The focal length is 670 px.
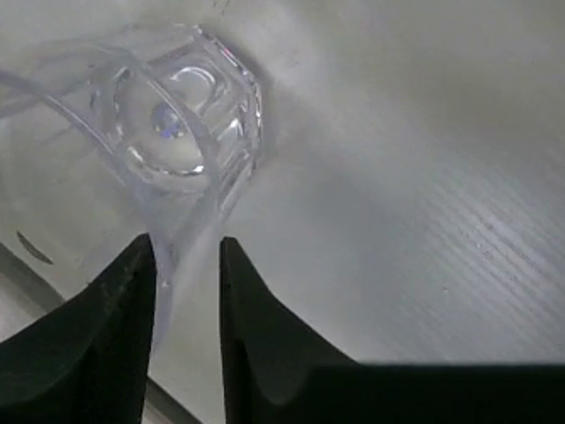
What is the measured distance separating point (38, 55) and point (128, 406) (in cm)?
16.3

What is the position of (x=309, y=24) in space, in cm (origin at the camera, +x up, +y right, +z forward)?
(5.5, 0.8, 19.3)

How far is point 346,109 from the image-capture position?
202 millimetres

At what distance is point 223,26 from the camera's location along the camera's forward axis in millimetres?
201

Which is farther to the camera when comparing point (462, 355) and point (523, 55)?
point (462, 355)

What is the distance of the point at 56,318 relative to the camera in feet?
0.311

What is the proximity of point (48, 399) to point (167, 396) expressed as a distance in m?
0.237

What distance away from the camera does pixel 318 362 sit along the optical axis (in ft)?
0.266

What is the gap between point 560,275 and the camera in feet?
0.677

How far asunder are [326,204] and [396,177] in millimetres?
25

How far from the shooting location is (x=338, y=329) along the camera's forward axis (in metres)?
0.241

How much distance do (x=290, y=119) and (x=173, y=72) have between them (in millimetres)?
40

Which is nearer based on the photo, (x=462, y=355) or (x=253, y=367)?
(x=253, y=367)

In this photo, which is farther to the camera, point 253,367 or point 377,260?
point 377,260

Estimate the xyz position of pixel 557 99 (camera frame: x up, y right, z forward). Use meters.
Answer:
(0.030, 0.073, 0.183)

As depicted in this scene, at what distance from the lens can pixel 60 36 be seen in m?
0.220

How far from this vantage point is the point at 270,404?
4.3cm

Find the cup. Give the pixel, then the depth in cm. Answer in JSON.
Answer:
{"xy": [146, 117], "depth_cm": 21.7}
